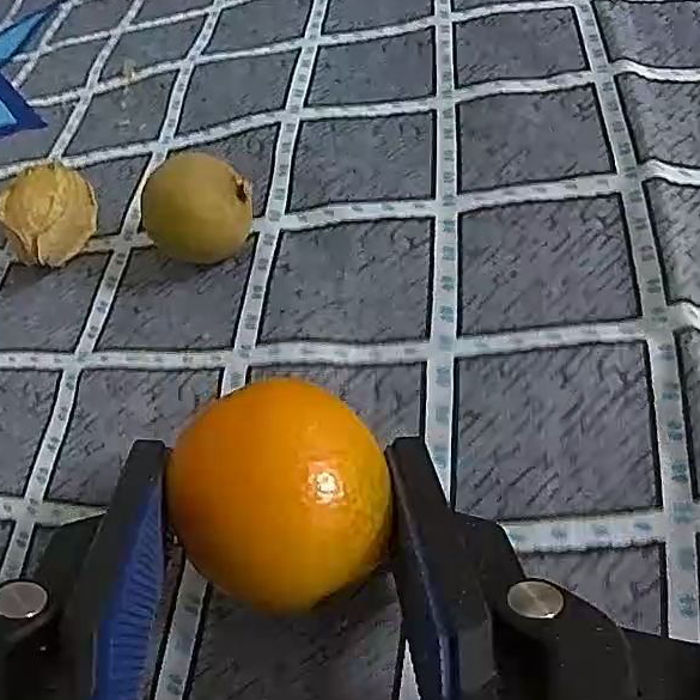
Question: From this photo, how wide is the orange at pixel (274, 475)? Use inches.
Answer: About 1.3 in

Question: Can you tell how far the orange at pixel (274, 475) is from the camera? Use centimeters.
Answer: About 10.1 cm

